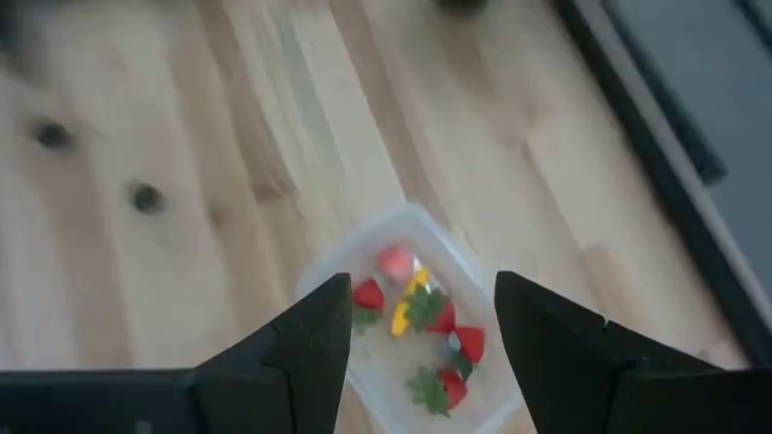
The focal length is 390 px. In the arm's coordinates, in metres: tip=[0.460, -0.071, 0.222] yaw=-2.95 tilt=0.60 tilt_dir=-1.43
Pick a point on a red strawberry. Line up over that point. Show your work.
Red strawberry: pixel (368, 294)
Where the gripper would land: (391, 306)
Error right in the picture ≈ -0.019 m
Error up in the picture ≈ 0.009 m
Picture right, in the arm's axes = (cos(yaw), sin(yaw)) = (cos(-2.95), sin(-2.95)) = (-0.982, -0.190)
Picture up, in the arm's axes = (-sin(yaw), cos(yaw)) = (0.190, -0.982)
Move = error right × picture right + error up × picture up = -0.019 × (-0.982, -0.190) + 0.009 × (0.190, -0.982) = (0.020, -0.005) m
Target = tip + move = (0.460, -0.071) + (0.020, -0.005) = (0.480, -0.076) m
Distance to move = √(0.020² + (-0.005)²) = 0.021 m
Lined up already (within 0.02 m)? 0.021 ≥ 0.02, so no
